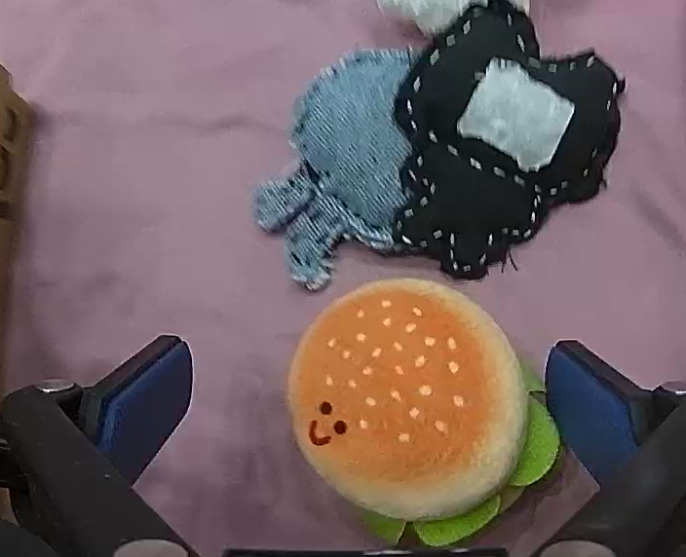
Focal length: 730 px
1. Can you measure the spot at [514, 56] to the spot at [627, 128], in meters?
About 0.038 meters, straight-line.
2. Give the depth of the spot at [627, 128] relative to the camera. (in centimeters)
18.7 centimeters, roughly.
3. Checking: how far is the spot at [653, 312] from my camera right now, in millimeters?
Somewhere near 165 millimeters.
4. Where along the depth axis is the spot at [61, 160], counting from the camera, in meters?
Roughly 0.264 meters from the viewpoint.
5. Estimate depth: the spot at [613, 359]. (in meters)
It's about 0.165 meters away.
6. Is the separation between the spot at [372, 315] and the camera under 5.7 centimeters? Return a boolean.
False
